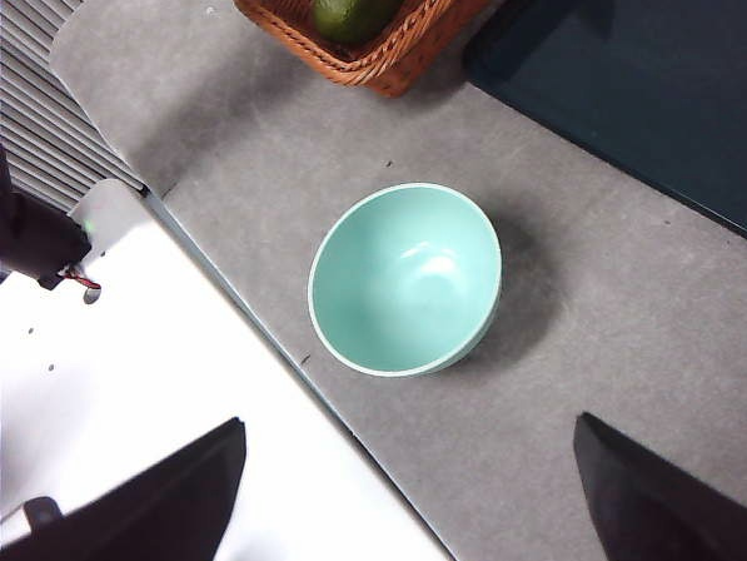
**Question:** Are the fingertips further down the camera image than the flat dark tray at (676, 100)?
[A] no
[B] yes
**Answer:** B

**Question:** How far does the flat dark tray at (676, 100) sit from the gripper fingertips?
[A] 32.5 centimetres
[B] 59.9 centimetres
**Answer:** A

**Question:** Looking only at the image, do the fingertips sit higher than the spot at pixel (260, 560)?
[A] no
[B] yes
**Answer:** B

